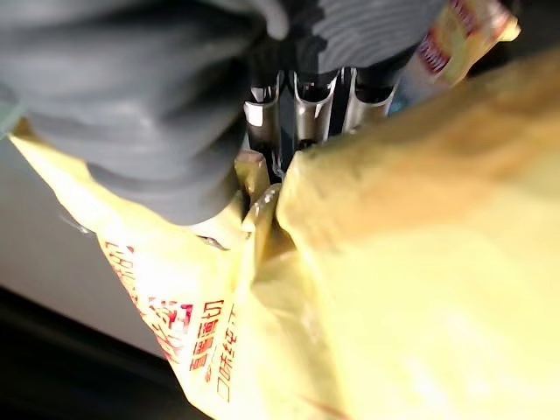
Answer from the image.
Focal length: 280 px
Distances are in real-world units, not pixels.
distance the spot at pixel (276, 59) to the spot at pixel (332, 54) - 0.015 m
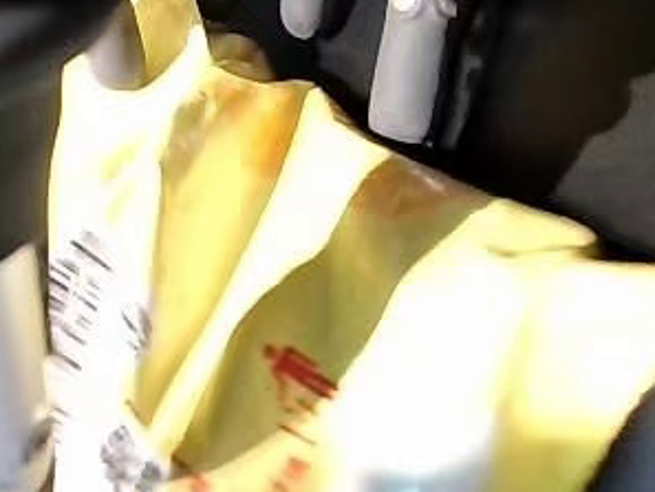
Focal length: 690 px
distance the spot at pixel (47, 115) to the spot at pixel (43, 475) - 0.048 m
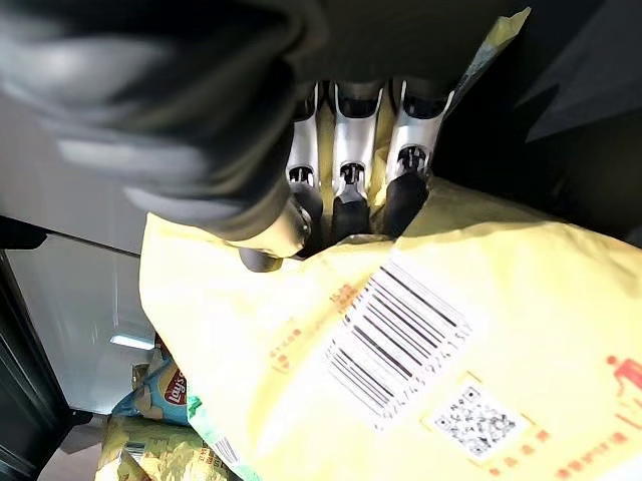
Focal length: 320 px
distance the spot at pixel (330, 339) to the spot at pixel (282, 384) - 0.026 m
